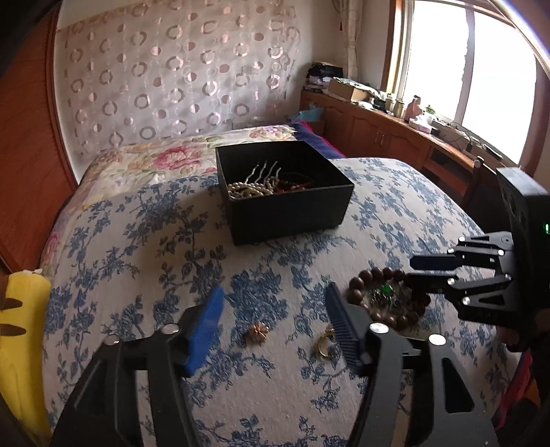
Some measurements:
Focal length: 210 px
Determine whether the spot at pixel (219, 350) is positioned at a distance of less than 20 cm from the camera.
Yes
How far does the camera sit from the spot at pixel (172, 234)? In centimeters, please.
From where the picture was taken, the spot at pixel (172, 234) is about 21.4 cm away.
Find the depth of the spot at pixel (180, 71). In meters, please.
The spot at pixel (180, 71) appears at a camera distance of 1.300 m.
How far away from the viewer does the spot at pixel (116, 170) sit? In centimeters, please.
The spot at pixel (116, 170) has a depth from the camera of 84.1 cm.
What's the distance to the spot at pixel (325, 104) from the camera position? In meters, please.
The estimated depth of the spot at pixel (325, 104) from the camera is 1.666 m.
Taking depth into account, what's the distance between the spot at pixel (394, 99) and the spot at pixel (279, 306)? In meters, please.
In the real scene, the spot at pixel (394, 99) and the spot at pixel (279, 306) are separated by 1.959 m, point to point.
